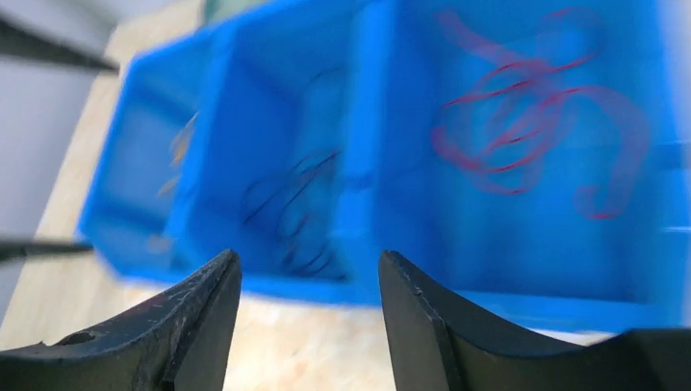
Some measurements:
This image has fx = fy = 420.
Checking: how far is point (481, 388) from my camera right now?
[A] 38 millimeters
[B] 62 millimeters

[B] 62 millimeters

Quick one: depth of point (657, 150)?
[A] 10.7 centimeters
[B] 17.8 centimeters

[B] 17.8 centimeters

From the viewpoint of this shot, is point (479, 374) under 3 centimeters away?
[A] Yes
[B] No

[B] No

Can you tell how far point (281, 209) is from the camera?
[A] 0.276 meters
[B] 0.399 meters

[B] 0.399 meters

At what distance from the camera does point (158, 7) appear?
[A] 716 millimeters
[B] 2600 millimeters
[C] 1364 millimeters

[A] 716 millimeters

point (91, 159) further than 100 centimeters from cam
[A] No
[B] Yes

[A] No

